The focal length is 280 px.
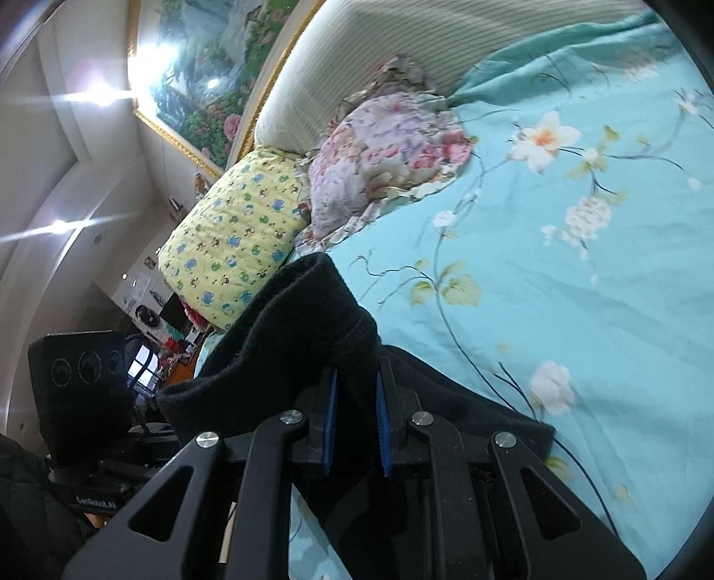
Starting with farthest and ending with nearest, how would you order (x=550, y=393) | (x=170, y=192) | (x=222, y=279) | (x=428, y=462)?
(x=170, y=192) → (x=222, y=279) → (x=550, y=393) → (x=428, y=462)

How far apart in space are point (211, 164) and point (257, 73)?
82.7cm

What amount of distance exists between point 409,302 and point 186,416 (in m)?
0.22

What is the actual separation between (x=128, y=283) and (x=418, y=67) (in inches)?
127.94

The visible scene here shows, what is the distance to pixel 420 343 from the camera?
0.23m

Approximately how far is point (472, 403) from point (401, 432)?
7.2 centimetres

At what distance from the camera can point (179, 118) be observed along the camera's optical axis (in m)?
1.07

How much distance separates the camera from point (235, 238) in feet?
2.23

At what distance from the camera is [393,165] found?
16.70 inches

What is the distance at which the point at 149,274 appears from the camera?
7.940ft

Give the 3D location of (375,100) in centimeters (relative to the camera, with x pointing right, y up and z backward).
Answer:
(3.9, 36.7, -42.3)

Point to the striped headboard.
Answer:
(424, 49)

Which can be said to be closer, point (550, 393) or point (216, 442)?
point (216, 442)

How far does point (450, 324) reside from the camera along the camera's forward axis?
8.37 inches

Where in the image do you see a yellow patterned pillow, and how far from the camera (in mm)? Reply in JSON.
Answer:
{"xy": [237, 241], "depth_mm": 677}

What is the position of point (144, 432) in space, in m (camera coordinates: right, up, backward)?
(-0.172, -0.113, -0.154)

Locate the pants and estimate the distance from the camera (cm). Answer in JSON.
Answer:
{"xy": [290, 339], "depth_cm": 10.9}

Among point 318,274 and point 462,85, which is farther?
point 462,85

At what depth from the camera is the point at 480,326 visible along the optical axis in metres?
0.19

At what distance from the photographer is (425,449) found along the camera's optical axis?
0.07m
